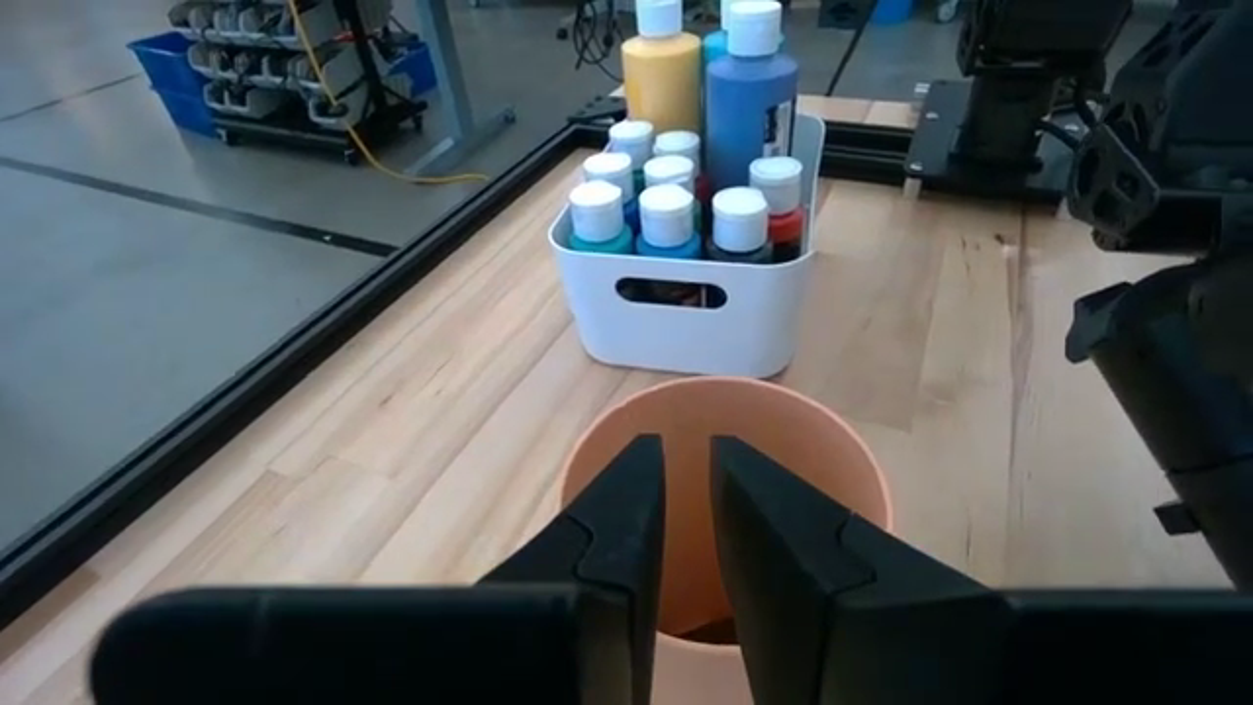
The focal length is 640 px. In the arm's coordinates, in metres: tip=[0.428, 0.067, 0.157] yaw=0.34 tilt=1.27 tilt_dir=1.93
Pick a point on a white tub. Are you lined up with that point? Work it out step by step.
White tub: at (686, 316)
Where the gripper would land, going straight down: below the picture
Offset right in the picture ≈ 0.011 m
Offset up in the picture ≈ 0.199 m
Picture right, in the arm's axes = (cos(yaw), sin(yaw)) = (cos(0.34), sin(0.34)) = (0.943, 0.333)
Picture up, in the arm's axes = (-sin(yaw), cos(yaw)) = (-0.333, 0.943)
Move = offset right × picture right + offset up × picture up = 0.011 × (0.943, 0.333) + 0.199 × (-0.333, 0.943) = (-0.056, 0.191) m
Goal = tip + move = (0.428, 0.067) + (-0.056, 0.191) = (0.372, 0.258) m
Distance to move = √((-0.056)² + 0.191²) = 0.199 m
Lined up (within 0.02 m)? 0.199 ≥ 0.02, so no
